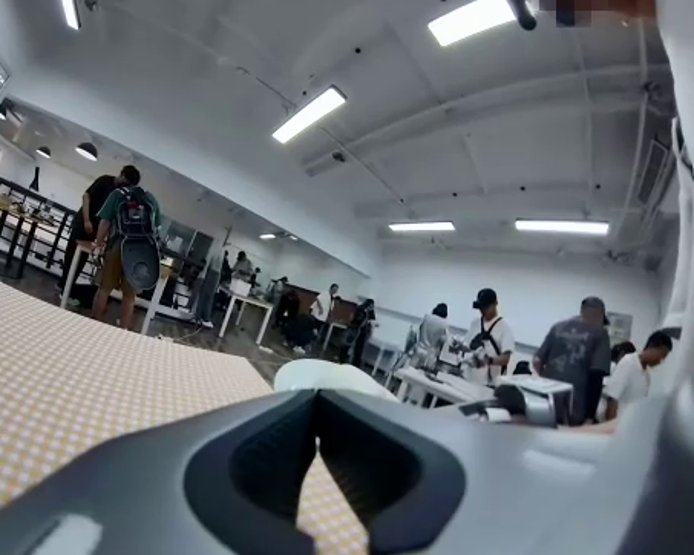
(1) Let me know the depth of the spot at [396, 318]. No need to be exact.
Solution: 16 ft
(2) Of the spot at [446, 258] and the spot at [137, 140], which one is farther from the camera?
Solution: the spot at [446, 258]
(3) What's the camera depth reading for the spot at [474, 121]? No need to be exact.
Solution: 7 ft
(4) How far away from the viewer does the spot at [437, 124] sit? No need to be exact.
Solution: 8 ft
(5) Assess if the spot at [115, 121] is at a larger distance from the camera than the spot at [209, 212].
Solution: no
